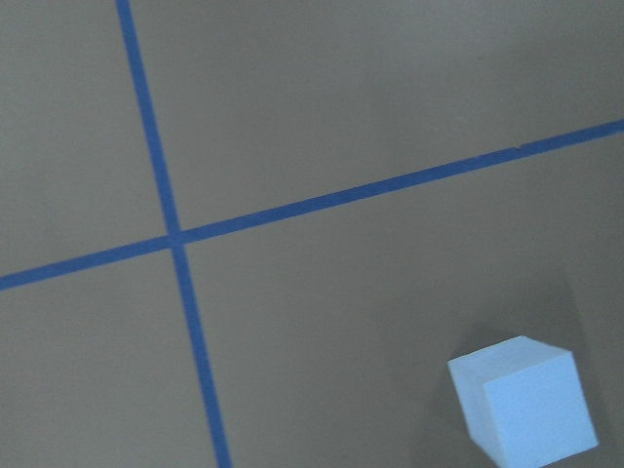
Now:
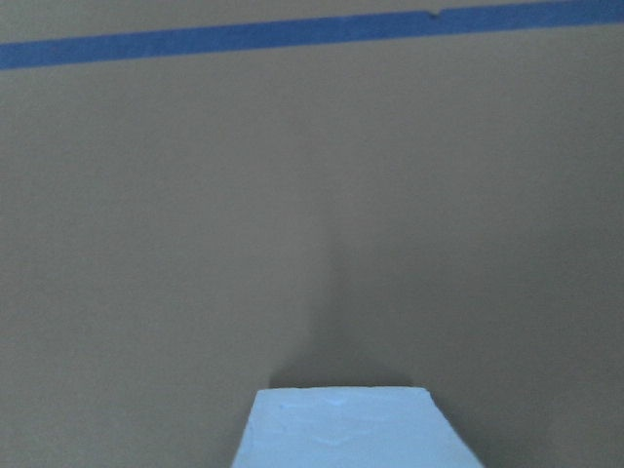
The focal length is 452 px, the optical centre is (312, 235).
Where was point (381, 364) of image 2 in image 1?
[528, 319]
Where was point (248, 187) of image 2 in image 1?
[447, 245]
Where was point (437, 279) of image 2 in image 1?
[545, 273]
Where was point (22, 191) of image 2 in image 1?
[336, 268]
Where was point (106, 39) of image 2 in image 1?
[363, 184]
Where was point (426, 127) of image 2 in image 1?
[525, 200]
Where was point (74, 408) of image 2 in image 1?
[383, 372]
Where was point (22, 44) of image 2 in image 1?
[321, 193]
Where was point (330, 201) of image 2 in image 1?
[487, 244]
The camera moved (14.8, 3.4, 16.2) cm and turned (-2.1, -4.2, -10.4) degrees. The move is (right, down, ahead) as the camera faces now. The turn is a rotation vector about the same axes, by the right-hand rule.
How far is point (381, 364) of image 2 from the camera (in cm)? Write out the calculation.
Match in image 1: (528, 319)
Lens distortion: small
Corrected for the turn = (528, 319) rotated by (2.1, 4.2, 10.4) degrees = (550, 347)
Shift in x = 550 − 381 = 169 px
Pixels from centre = 550 − 312 = 238 px
Depth = (focal length × move right − pixels from centre × move ahead) ÷ shift = (452 × 14.8 − 238 × 16.2) ÷ 169 = (6689.6 − 3855.6) ÷ 169 = 2834 ÷ 169 = 16.8 cm
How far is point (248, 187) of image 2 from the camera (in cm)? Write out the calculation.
Match in image 1: (447, 245)
Lens distortion: small
Corrected for the turn = (447, 245) rotated by (2.1, 4.2, 10.4) degrees = (481, 256)
Shift in x = 481 − 248 = 233 px
Pixels from centre = 481 − 312 = 169 px
Depth = (focal length × move right − pixels from centre × move ahead) ÷ shift = (452 × 14.8 − 169 × 16.2) ÷ 233 = (6689.6 − 2737.8) ÷ 233 = 3951.8 ÷ 233 = 17.0 cm
